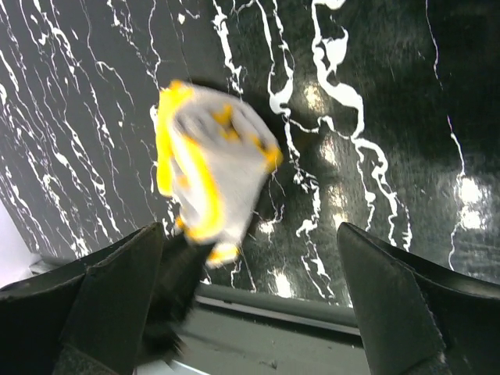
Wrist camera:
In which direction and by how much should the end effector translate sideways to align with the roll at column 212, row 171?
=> 2.5 cm to the left
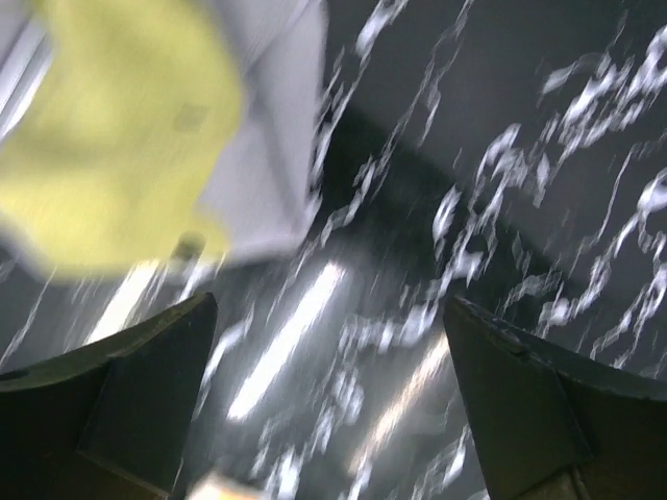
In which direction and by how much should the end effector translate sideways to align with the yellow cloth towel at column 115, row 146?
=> 10.0 cm to the left
